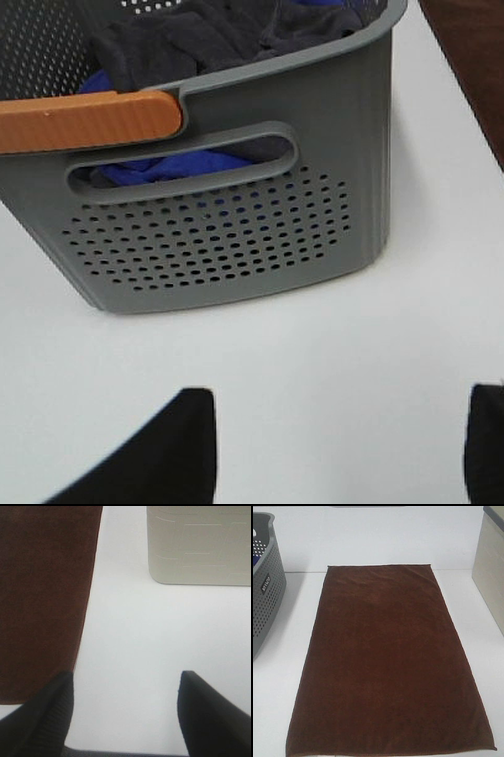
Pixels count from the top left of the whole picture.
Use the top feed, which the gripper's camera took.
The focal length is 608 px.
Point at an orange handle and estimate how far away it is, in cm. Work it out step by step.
Pixel: (58, 121)
Opposite edges: (61, 96), (65, 150)
Span in the image = sqrt((65 - 61)^2 + (150 - 96)^2) = 54 px
Actual span ≈ 2.5 cm
Depth = focal length * actual span / span in the image = 608 * 2.5 / 54 = 28.1 cm
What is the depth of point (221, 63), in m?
0.444
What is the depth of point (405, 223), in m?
0.475
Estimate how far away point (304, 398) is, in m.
0.392
